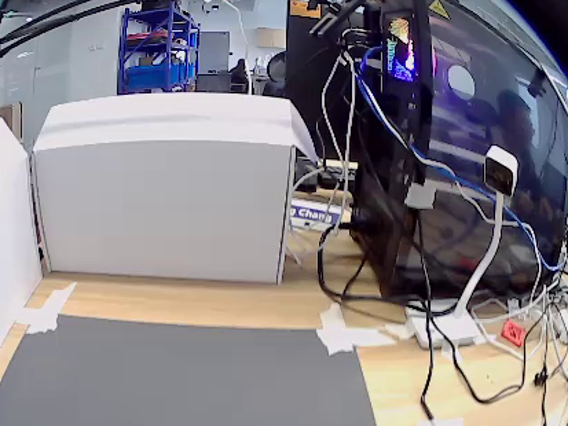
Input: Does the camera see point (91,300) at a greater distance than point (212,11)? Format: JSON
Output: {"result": false}
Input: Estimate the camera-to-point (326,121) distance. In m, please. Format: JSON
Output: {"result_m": 0.549}
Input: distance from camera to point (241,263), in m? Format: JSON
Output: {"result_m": 0.493}
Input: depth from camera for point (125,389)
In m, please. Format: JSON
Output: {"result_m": 0.312}
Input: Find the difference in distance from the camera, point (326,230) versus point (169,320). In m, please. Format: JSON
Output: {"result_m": 0.189}
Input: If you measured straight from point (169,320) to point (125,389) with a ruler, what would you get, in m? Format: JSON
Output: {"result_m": 0.115}
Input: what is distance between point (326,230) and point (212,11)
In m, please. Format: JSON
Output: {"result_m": 5.288}
